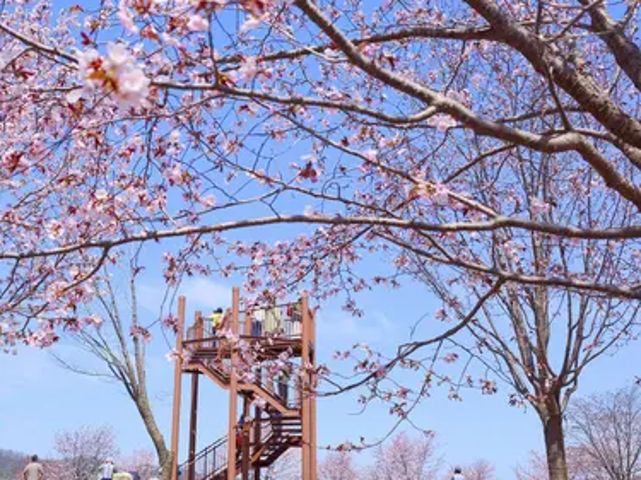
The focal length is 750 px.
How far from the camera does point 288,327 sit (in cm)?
1812

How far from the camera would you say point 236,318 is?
1372 cm

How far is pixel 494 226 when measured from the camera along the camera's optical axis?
11.4ft

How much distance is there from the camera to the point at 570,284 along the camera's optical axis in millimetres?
3770

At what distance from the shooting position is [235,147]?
5.14m

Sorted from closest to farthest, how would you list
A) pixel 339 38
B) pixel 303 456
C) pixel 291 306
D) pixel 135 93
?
pixel 135 93 < pixel 339 38 < pixel 291 306 < pixel 303 456

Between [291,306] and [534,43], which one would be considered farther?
[291,306]

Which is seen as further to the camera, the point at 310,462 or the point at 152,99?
the point at 310,462

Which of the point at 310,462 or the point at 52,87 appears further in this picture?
the point at 310,462

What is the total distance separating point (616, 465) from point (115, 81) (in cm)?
3783

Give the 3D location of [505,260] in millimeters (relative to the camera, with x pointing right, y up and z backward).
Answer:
(1950, -210, -8161)

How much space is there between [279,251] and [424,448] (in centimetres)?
4531

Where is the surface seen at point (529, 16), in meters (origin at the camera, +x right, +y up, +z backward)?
(1.73, 1.88, -6.32)

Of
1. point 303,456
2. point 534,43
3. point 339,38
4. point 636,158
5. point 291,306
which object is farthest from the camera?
point 303,456

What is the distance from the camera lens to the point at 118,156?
4.55m

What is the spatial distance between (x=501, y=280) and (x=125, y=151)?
7.30 feet

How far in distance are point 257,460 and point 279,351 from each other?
381 centimetres

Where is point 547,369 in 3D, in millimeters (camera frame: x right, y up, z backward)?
(2690, -1538, -9253)

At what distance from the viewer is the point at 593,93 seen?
14.1 feet

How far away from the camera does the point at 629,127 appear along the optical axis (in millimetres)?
4375

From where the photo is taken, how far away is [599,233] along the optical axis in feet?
11.8

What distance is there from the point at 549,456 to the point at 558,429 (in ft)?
1.40

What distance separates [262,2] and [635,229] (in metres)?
2.21
